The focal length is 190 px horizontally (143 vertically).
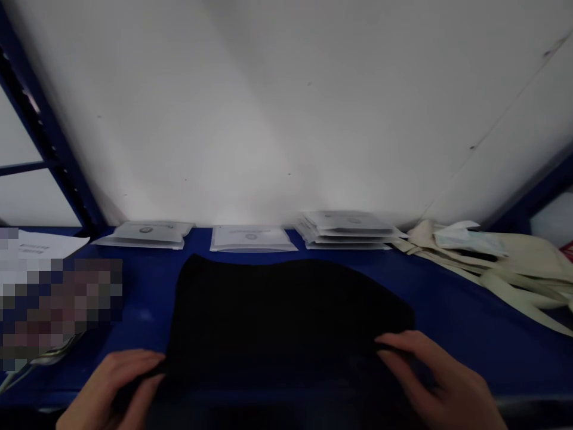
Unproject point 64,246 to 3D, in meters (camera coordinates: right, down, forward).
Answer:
(-0.512, 0.098, 0.317)

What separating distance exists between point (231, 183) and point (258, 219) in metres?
0.157

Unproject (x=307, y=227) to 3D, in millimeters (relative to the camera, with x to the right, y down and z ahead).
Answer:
(49, 42, 523)

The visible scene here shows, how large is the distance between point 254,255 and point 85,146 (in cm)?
48.3

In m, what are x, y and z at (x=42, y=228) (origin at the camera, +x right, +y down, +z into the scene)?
(-0.683, 0.053, 0.368)

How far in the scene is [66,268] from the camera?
25.5 centimetres

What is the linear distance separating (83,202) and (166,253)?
0.975ft

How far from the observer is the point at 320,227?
48.1 cm

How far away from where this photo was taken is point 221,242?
0.425 metres

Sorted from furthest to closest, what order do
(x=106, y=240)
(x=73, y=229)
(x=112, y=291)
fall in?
(x=73, y=229)
(x=106, y=240)
(x=112, y=291)

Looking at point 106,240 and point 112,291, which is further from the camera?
point 106,240

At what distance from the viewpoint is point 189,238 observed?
41.3 centimetres

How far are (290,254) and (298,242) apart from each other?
0.214 feet

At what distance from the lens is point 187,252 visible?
0.364 m

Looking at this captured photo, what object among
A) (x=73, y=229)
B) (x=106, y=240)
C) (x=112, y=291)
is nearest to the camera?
(x=112, y=291)

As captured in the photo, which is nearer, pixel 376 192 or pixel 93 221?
pixel 93 221

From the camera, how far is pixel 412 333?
245 millimetres

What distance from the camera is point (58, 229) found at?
14.68 inches

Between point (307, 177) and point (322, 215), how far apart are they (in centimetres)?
13.5

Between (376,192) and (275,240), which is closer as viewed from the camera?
(275,240)

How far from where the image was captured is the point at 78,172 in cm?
32.2

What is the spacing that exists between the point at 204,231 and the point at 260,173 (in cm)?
24.3

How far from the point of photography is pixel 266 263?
1.252 feet
